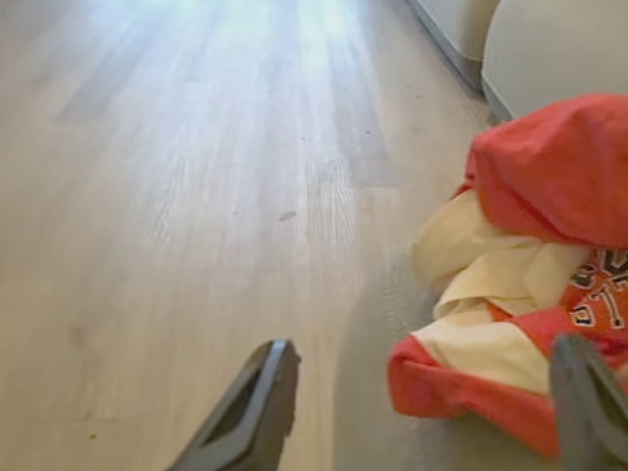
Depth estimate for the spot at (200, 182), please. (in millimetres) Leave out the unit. 1289
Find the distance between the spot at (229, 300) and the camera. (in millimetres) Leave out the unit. 966
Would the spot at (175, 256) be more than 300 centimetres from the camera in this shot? No.
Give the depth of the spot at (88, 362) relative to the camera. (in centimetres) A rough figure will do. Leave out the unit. 86
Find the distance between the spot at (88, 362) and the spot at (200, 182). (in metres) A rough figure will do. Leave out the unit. 0.51
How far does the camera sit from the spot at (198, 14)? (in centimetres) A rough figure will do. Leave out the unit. 242
